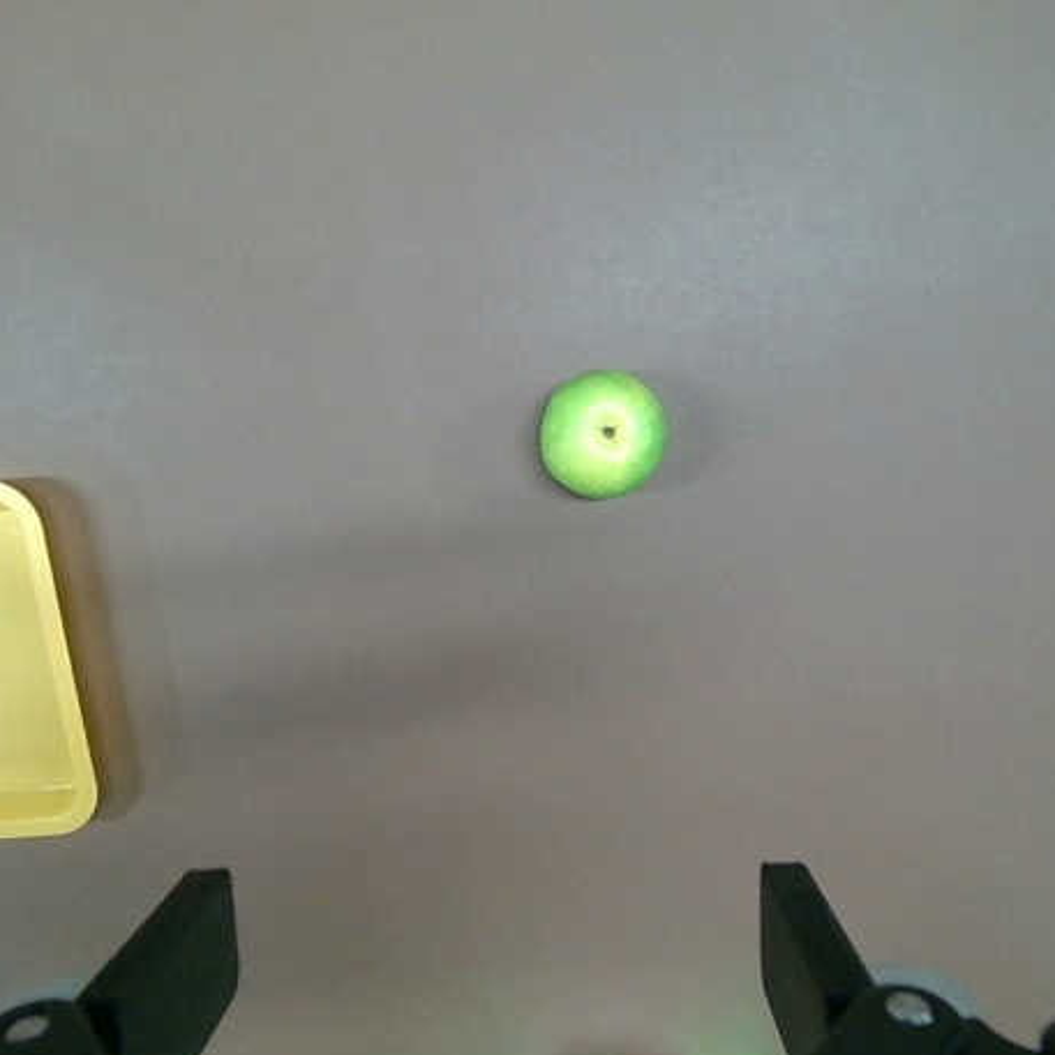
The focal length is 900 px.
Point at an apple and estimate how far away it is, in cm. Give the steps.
Pixel: (605, 432)
Edge pixels: (603, 370), (603, 497)
Size in pixels = 497 - 370 = 127 px
Physical size ≈ 7.8 cm
Depth = focal length * physical size / size in pixels = 900 * 7.8 / 127 = 55.3 cm
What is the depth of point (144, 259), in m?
0.597
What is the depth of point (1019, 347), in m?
0.578
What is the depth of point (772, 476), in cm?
60.4
